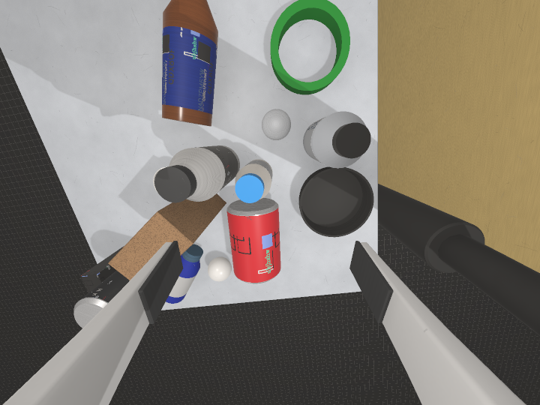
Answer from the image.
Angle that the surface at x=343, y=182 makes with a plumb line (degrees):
90
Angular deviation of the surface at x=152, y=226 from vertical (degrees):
90
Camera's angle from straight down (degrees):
17
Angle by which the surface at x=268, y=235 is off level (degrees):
39
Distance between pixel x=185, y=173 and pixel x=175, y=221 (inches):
2.4
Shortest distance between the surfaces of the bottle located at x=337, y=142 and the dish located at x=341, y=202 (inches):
0.3
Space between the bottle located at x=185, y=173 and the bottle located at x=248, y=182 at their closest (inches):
0.3
